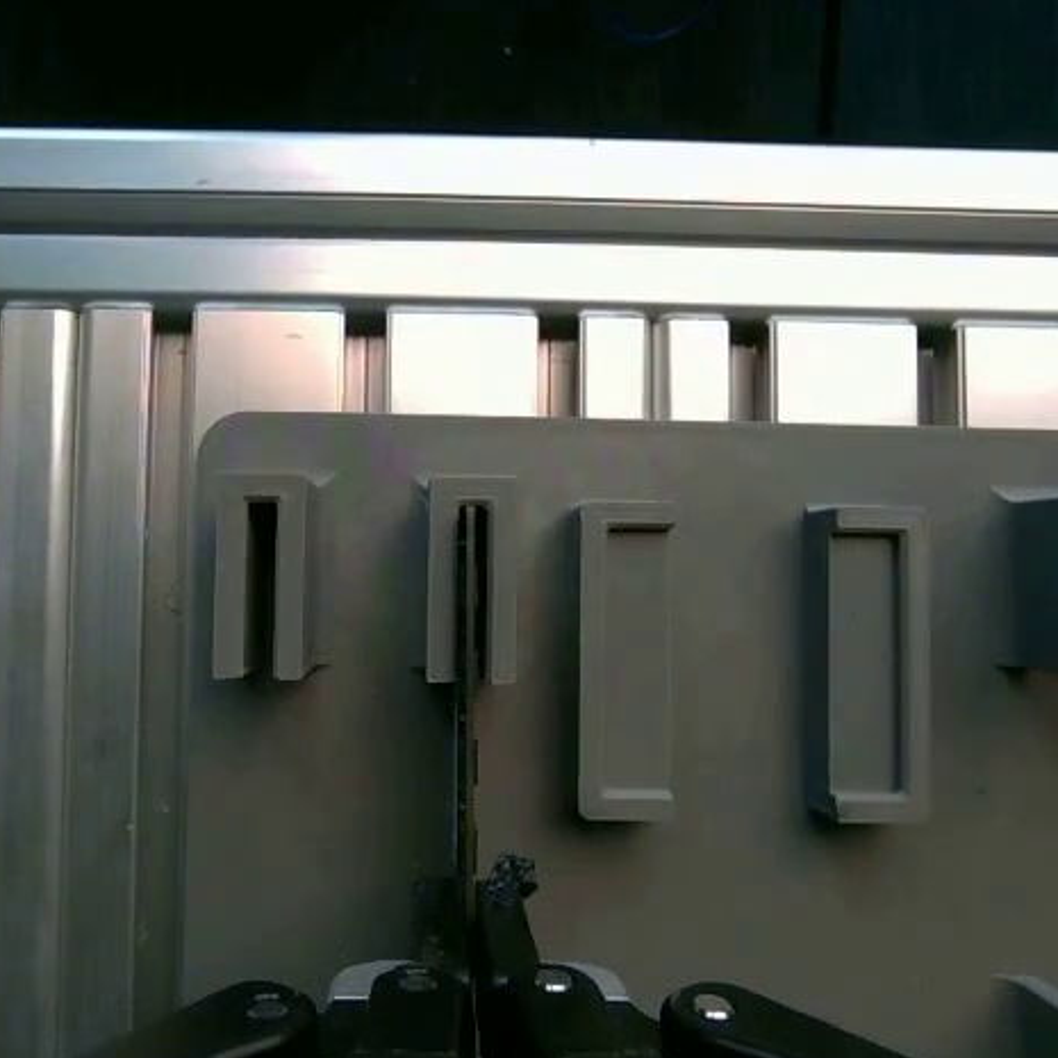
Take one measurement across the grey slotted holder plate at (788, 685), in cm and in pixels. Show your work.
Actual span ≈ 11.2 cm
Edges: (658, 1000), (670, 427)
Span in pixels = √((670 - 658)² + (1000 - 427)²) = 573 px
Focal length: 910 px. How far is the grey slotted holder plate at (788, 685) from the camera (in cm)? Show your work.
Depth = focal length × actual span / span in pixels = 910 × 11.2 / 573 = 17.8 cm
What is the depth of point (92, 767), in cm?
17.7
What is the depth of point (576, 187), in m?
0.18
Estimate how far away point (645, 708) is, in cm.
16.6
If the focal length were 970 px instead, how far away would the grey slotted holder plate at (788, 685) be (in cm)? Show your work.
Depth = focal length × actual span / span in pixels = 970 × 11.2 / 573 = 19.0 cm
